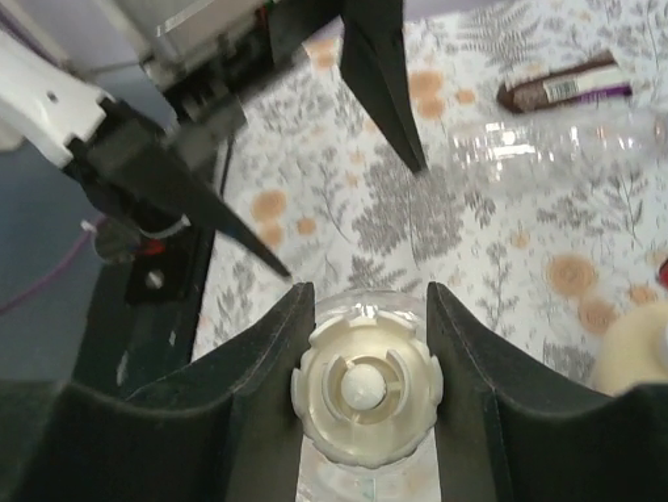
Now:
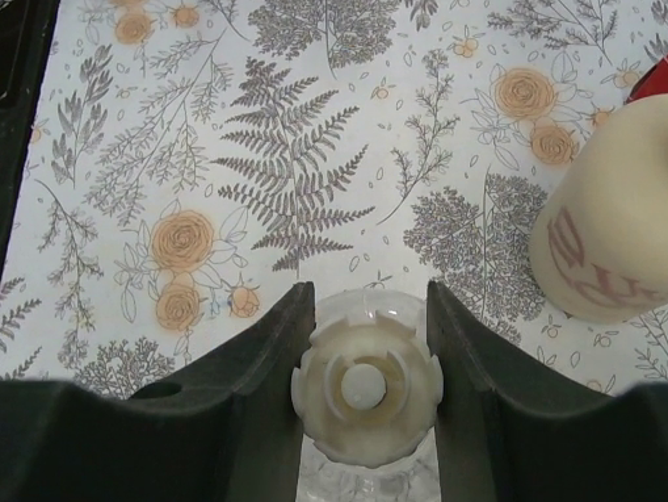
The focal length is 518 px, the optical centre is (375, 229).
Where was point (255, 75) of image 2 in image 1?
[358, 270]
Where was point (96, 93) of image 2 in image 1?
[244, 288]
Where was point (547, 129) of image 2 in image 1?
[592, 303]
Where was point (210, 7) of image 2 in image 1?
[324, 217]
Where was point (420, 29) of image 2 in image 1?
[483, 226]
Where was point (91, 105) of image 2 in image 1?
[240, 298]
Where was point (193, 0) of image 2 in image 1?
[311, 213]
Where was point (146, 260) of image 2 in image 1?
hidden
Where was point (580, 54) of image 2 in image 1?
[615, 239]
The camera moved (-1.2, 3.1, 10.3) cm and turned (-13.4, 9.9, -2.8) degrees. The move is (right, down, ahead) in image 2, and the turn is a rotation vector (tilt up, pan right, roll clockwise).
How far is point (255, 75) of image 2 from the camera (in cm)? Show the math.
Match in image 1: (358, 270)
Lens distortion: small
Corrected for the turn = (358, 270) rotated by (13.4, -9.9, 2.8) degrees = (267, 144)
Parallax in y = 144 - 75 = 69 px
Pixels from centre = 144 - 229 = -85 px
Depth = (focal length * move down - pixels from centre * move ahead) / parallax = (518 * 3.1 - (-85) * 10.3) / 69 = (1605.8 - (-875.5)) / 69 = 2481.3 / 69 = 36.0 cm
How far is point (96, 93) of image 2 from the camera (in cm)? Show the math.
Match in image 1: (244, 288)
Lens distortion: small
Corrected for the turn = (244, 288) rotated by (13.4, -9.9, 2.8) degrees = (143, 157)
Parallax in y = 157 - 93 = 64 px
Pixels from centre = 157 - 229 = -72 px
Depth = (focal length * move down - pixels from centre * move ahead) / parallax = (518 * 3.1 - (-72) * 10.3) / 64 = (1605.8 - (-741.6)) / 64 = 2347.4 / 64 = 36.7 cm
